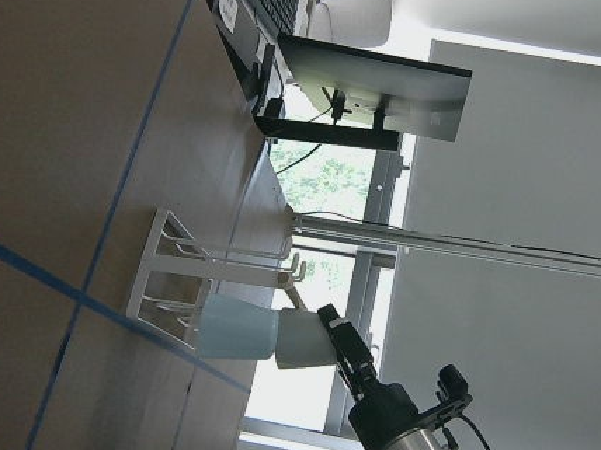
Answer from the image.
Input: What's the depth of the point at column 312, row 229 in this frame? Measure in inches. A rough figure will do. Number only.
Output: 58
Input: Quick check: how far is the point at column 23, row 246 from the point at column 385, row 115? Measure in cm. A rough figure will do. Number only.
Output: 87
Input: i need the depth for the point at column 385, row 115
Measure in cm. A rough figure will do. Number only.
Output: 129
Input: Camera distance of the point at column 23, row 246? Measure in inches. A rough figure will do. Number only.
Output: 21
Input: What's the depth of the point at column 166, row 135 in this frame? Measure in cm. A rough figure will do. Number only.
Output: 77
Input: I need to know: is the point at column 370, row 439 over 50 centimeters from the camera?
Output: Yes.
